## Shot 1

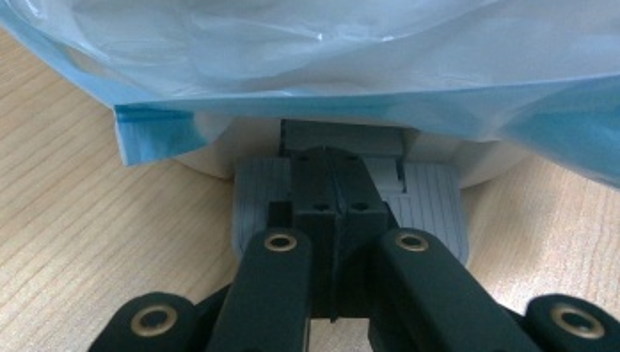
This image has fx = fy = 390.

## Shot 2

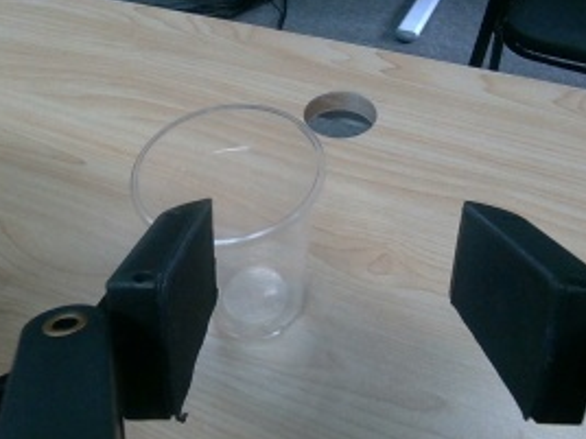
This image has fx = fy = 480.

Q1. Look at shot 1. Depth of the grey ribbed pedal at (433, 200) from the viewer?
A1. 9.7cm

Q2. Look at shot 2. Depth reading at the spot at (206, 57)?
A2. 38.1cm

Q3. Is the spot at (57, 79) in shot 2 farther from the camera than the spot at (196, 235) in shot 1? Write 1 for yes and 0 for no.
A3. 1

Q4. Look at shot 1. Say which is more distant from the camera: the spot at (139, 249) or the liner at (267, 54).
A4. The spot at (139, 249)

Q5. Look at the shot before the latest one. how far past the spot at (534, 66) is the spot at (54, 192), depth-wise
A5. 6.0cm

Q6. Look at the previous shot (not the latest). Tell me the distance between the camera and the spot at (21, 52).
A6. 15.6cm

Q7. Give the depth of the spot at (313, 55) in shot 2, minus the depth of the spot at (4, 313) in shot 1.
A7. 27.3cm

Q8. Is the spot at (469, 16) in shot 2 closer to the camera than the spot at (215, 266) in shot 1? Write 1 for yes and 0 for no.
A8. 0

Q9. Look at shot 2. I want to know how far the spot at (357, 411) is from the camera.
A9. 20.7cm

